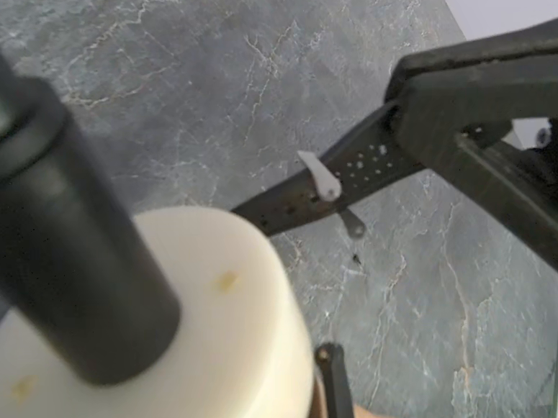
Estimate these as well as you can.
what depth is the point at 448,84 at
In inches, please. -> 3.7
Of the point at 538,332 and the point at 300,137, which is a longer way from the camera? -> point at 538,332
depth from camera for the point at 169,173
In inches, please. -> 6.8
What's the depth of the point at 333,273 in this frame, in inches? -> 8.4
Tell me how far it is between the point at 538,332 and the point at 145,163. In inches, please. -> 12.5
